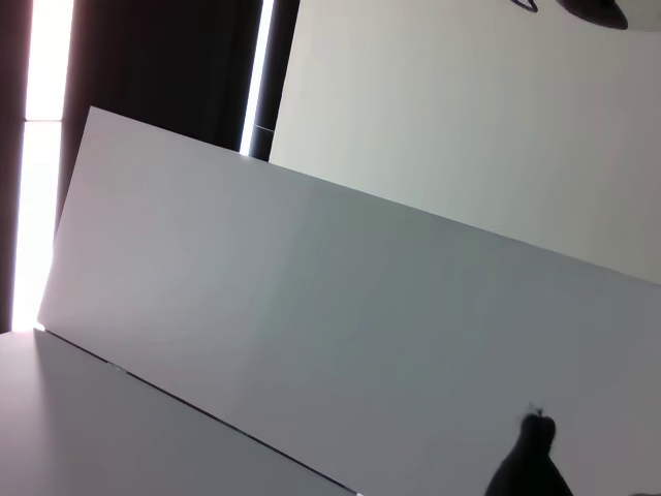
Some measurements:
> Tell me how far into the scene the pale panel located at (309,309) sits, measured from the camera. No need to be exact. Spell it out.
Eighty-seven centimetres.
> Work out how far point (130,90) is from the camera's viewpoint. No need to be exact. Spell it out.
Two hundred ninety-eight centimetres.
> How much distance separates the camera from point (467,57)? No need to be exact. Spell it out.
Two hundred forty-five centimetres.
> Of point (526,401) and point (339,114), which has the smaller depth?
Point (526,401).
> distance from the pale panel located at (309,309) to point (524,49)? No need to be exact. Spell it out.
One hundred eighty-six centimetres.
